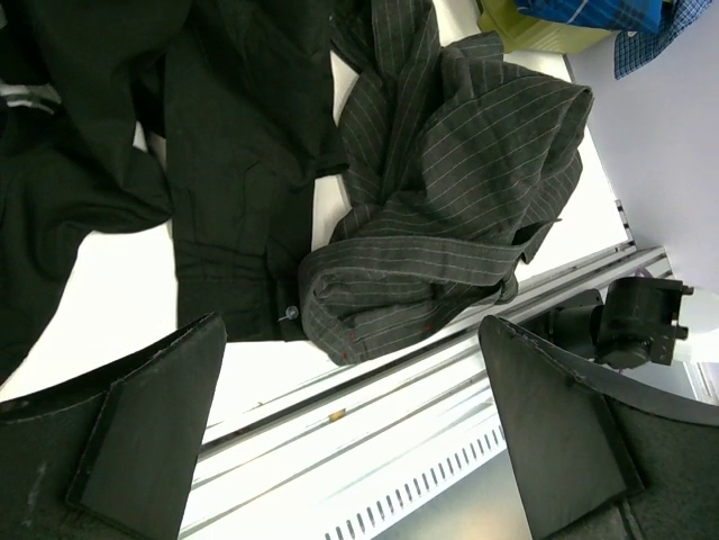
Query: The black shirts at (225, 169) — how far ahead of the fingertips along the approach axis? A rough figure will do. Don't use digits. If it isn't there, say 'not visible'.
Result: Twenty-one centimetres.
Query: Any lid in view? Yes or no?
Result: No.
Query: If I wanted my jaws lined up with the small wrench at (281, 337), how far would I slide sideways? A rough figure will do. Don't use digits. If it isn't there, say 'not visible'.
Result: not visible
